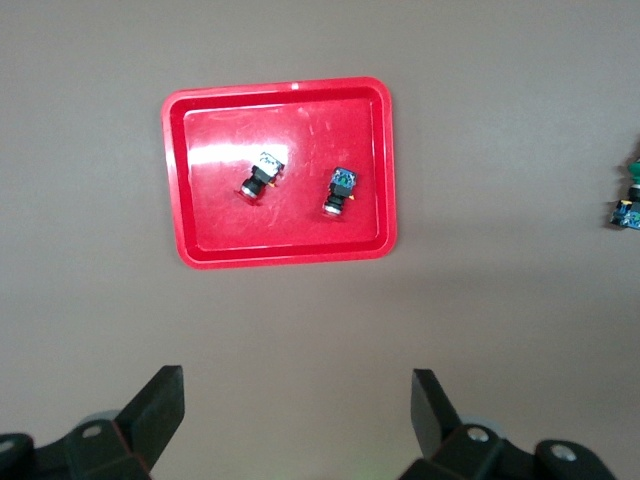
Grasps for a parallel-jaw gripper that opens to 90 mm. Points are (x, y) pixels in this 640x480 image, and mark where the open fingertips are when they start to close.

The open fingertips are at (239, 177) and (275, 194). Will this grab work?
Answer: Yes

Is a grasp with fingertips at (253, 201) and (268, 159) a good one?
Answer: No

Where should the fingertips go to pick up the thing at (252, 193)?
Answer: [[247, 166], [278, 187]]

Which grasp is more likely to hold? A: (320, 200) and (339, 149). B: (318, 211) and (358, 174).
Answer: B

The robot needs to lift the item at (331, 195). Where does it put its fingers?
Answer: [[321, 187], [357, 198]]

